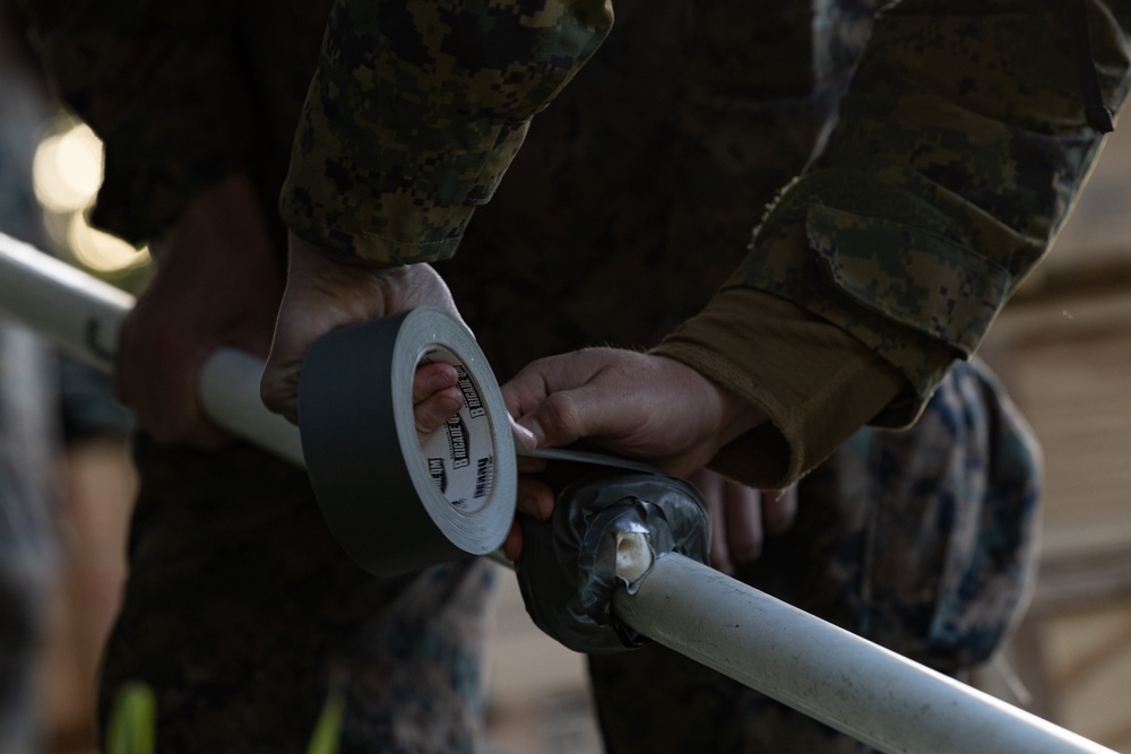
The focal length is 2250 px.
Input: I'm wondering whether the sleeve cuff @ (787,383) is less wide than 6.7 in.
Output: Yes.
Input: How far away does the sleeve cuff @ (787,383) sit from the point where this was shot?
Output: 36.2 in.
